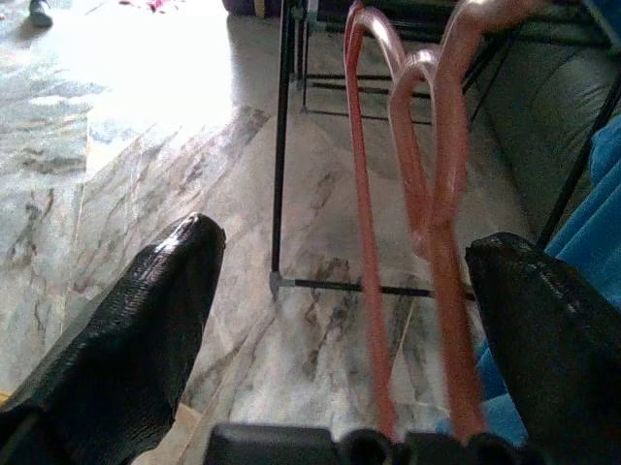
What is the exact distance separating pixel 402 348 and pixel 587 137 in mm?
505

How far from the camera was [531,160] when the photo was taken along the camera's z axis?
3.067 ft

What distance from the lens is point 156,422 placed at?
0.227ft

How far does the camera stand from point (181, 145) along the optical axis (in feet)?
3.55

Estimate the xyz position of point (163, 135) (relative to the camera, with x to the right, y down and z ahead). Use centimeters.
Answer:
(-41.4, -26.9, 110.4)

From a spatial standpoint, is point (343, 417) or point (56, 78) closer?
point (343, 417)

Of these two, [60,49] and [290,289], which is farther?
[60,49]

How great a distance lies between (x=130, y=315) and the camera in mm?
61

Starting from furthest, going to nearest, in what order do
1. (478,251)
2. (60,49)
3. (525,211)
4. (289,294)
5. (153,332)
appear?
(60,49) > (525,211) > (289,294) > (478,251) > (153,332)

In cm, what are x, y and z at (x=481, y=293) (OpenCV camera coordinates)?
(4.1, 1.5, 9.5)

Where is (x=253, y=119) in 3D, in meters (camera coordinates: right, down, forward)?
(-0.169, -0.331, 1.168)

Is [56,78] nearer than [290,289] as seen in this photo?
No

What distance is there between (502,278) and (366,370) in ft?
2.38

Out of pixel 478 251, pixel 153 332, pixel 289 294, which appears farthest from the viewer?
pixel 289 294

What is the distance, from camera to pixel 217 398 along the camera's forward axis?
0.71 meters

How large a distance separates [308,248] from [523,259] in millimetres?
837

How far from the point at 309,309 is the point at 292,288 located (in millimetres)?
60

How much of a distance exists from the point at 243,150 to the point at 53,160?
0.49 m

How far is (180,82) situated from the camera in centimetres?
124.8

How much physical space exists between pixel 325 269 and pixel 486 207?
470 millimetres

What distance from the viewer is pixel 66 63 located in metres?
1.27

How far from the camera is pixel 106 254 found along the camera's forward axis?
2.852 feet

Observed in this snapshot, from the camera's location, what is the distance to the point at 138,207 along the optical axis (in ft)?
3.12
